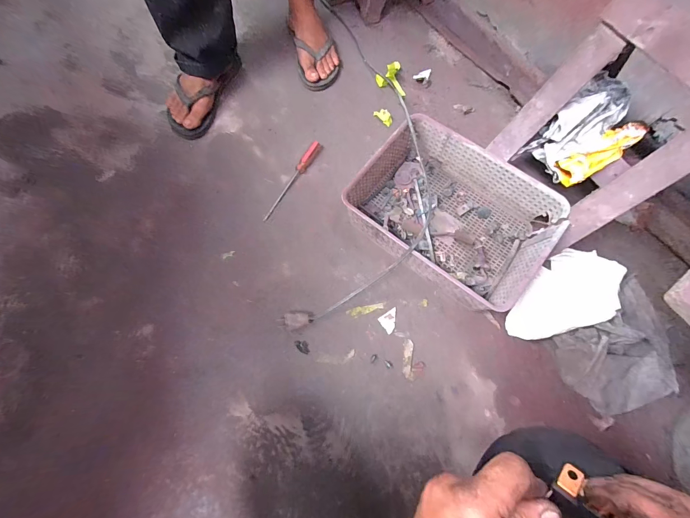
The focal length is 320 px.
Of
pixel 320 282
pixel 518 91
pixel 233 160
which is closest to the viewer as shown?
pixel 320 282

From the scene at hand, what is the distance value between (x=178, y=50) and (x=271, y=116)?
22.3 cm

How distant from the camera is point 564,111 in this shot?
54.2 cm

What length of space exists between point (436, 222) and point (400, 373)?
1.039 feet

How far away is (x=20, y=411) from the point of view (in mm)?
532

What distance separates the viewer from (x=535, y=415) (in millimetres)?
552

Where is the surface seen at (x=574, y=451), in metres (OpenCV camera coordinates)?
(0.195, 0.163, 0.270)

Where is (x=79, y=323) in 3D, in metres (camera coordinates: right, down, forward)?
(-0.494, 0.119, 0.588)

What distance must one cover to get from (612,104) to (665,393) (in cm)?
51.8

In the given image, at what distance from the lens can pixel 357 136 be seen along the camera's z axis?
2.487ft

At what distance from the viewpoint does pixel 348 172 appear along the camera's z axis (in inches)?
28.38

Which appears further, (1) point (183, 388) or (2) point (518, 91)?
(2) point (518, 91)

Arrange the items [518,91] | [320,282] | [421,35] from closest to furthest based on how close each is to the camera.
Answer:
[320,282]
[518,91]
[421,35]

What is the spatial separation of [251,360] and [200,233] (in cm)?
27.8

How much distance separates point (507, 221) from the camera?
66.8 cm

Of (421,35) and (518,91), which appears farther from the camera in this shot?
(421,35)

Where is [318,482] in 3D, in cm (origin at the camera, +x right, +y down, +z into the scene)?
(-4.3, 36.1, 51.1)

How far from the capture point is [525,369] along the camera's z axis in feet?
1.894

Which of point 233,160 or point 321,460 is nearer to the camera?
point 321,460

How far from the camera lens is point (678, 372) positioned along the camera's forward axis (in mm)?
579

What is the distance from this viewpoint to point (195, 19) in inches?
25.25

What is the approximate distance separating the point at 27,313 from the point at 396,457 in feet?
2.435

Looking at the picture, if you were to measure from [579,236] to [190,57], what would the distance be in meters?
0.858
